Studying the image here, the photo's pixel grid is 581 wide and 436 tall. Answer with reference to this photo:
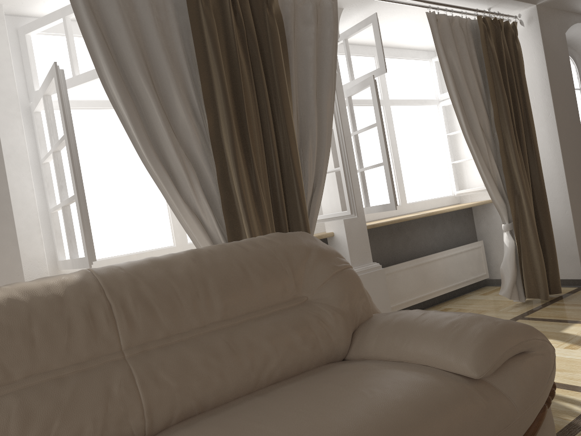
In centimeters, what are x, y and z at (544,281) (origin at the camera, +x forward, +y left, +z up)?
(372, -188, -47)

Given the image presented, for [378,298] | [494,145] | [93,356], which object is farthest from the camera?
[494,145]

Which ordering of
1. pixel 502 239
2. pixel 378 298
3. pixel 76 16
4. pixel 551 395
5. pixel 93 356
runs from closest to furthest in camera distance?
pixel 93 356 → pixel 551 395 → pixel 76 16 → pixel 378 298 → pixel 502 239

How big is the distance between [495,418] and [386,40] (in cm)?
366

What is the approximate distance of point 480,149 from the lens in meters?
3.74

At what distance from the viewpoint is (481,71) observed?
12.5 feet

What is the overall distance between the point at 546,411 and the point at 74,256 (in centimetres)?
211

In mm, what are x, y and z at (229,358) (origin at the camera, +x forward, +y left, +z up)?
(1434, 174, -400)

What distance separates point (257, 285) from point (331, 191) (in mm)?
1860

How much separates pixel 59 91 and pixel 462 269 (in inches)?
138

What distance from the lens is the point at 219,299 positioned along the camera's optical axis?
60.7 inches

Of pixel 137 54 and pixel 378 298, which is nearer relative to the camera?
pixel 137 54

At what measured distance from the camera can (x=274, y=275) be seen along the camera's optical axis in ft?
5.55

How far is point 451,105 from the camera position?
4.81 meters

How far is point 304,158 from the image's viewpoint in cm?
276

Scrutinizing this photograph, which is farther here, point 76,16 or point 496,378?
point 76,16

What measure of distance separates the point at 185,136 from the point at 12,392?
1448 mm

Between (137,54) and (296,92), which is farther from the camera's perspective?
(296,92)

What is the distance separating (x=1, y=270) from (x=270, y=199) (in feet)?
4.15

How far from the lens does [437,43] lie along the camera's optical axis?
3.54 meters

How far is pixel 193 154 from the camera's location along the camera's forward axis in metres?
2.41

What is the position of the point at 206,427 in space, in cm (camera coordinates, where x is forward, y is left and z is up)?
(124, 21, -52)

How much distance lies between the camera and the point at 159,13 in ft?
7.74
